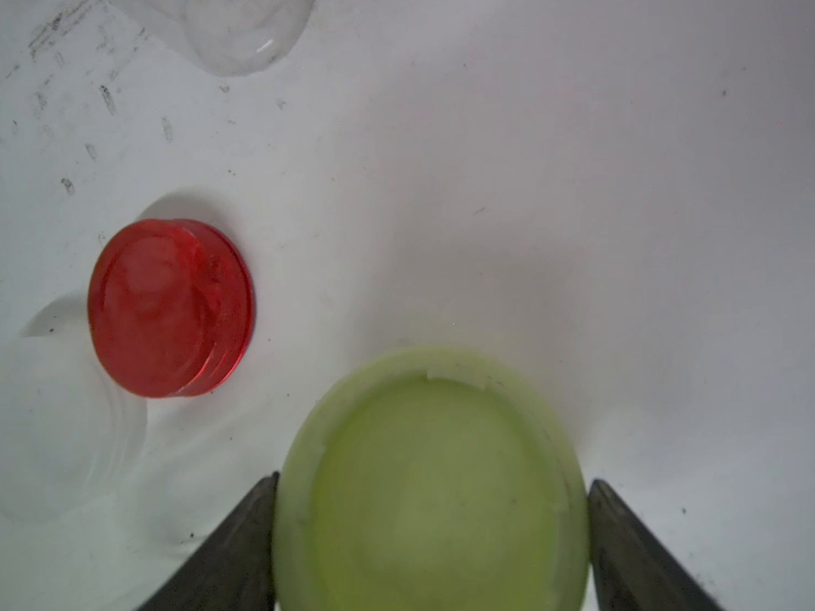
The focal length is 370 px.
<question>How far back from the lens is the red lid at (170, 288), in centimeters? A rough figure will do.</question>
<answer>13 centimeters.</answer>
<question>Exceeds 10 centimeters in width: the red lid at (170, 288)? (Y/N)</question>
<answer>N.</answer>
